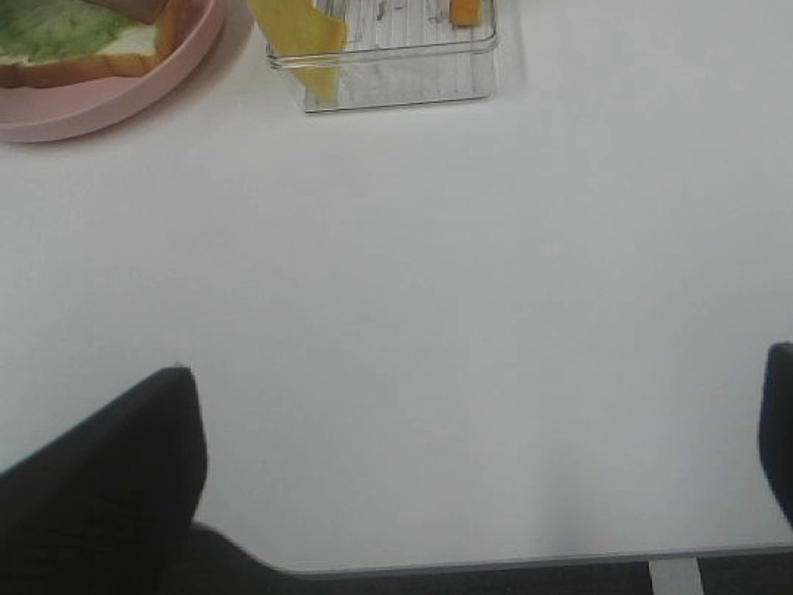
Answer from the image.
How big is the gap between the gripper tips and the pink plate at pixel <34, 113> in mm?
=> 446 mm
